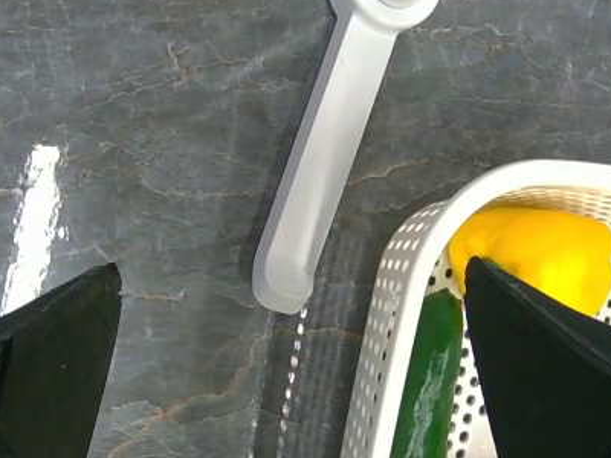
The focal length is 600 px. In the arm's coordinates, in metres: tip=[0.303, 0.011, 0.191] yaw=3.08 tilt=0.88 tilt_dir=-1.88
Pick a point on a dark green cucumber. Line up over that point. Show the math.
Dark green cucumber: at (419, 452)
Going straight down, the gripper lands at: (201, 227)
Offset right in the picture ≈ 0.111 m
Offset up in the picture ≈ -0.122 m
Picture right, in the arm's axes = (cos(yaw), sin(yaw)) = (cos(3.08), sin(3.08)) = (-0.998, 0.062)
Picture up, in the arm's axes = (-sin(yaw), cos(yaw)) = (-0.062, -0.998)
Move = offset right · picture right + offset up · picture up = 0.111 · (-0.998, 0.062) + (-0.122) · (-0.062, -0.998) = (-0.103, 0.129) m
New position = tip + move = (0.303, 0.011) + (-0.103, 0.129) = (0.200, 0.140) m
Length of the move = √((-0.103)² + 0.129²) = 0.165 m
Lined up before the move (within 0.02 m)? 0.165 ≥ 0.02, so no
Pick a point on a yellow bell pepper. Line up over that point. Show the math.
Yellow bell pepper: at (558, 251)
Going straight down, the gripper lands at: (201, 227)
Offset right in the picture ≈ 0.173 m
Offset up in the picture ≈ -0.012 m
Picture right, in the arm's axes = (cos(yaw), sin(yaw)) = (cos(3.08), sin(3.08)) = (-0.998, 0.062)
Picture up, in the arm's axes = (-sin(yaw), cos(yaw)) = (-0.062, -0.998)
Move = offset right · picture right + offset up · picture up = 0.173 · (-0.998, 0.062) + (-0.012) · (-0.062, -0.998) = (-0.172, 0.023) m
New position = tip + move = (0.303, 0.011) + (-0.172, 0.023) = (0.131, 0.034) m
Length of the move = √((-0.172)² + 0.023²) = 0.174 m
Lined up before the move (within 0.02 m)? 0.174 ≥ 0.02, so no
